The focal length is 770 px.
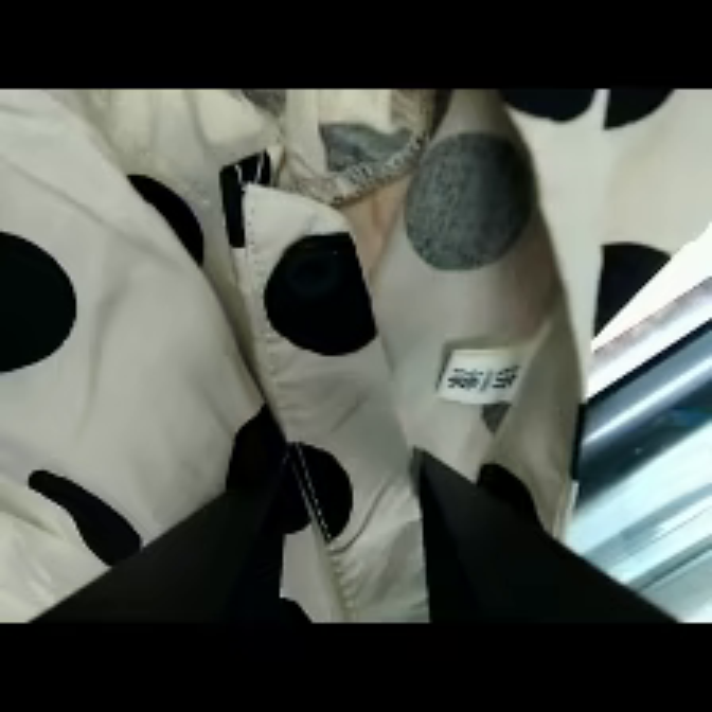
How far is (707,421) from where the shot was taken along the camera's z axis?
19.8 cm

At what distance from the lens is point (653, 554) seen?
0.214m

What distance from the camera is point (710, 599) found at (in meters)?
0.219

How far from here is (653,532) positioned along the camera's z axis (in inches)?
8.34
